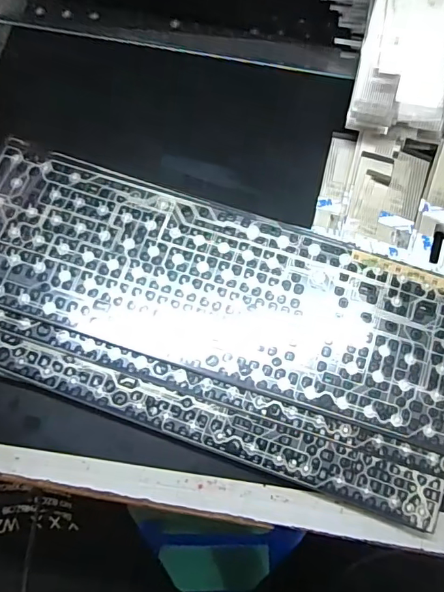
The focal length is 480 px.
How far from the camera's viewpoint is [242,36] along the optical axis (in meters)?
0.441

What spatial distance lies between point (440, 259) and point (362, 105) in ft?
0.418

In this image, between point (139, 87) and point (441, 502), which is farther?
point (139, 87)

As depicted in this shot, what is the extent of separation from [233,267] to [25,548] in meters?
0.401

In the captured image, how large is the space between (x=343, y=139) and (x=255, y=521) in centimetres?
29.9

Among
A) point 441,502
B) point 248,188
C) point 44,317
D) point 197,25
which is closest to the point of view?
point 441,502

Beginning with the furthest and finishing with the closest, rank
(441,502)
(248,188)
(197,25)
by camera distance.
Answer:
1. (197,25)
2. (248,188)
3. (441,502)

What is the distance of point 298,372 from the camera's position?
12.89 inches

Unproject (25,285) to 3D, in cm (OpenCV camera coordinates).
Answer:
(-13.8, -0.7, 35.1)

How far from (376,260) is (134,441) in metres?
0.213

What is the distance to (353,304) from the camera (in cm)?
34.0

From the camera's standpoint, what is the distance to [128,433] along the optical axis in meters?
0.324

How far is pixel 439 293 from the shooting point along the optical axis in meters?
0.343

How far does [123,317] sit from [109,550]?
36.7 centimetres

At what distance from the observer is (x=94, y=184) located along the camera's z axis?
14.88 inches

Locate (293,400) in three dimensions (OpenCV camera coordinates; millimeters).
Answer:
(49, 71, 323)

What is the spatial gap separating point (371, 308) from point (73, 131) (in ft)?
0.916

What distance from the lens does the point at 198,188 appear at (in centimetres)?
39.3

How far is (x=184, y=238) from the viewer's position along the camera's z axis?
1.183ft

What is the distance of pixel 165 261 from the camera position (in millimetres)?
356

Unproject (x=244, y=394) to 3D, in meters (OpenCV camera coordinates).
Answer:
(0.016, 0.067, 0.326)

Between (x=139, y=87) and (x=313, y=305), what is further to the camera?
(x=139, y=87)
